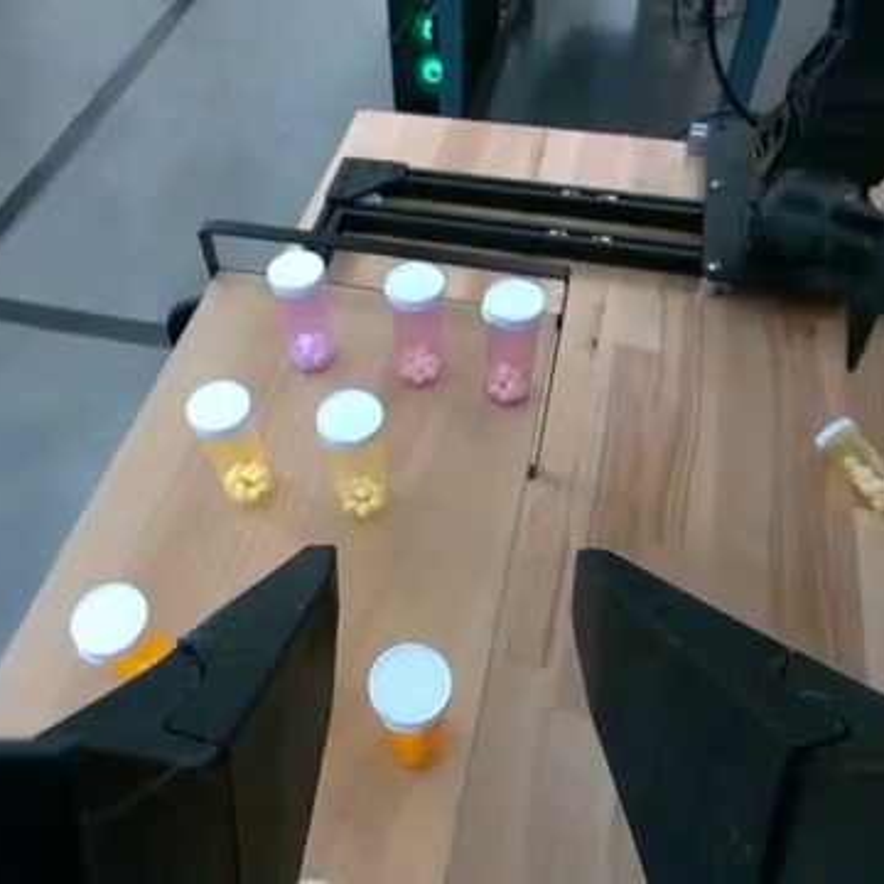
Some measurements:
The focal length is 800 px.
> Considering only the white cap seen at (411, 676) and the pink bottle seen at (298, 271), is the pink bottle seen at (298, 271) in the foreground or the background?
The background
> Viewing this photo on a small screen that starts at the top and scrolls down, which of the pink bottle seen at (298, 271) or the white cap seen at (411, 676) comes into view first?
The pink bottle
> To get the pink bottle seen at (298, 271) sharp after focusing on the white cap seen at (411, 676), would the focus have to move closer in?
No
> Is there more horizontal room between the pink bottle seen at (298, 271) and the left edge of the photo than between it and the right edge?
No
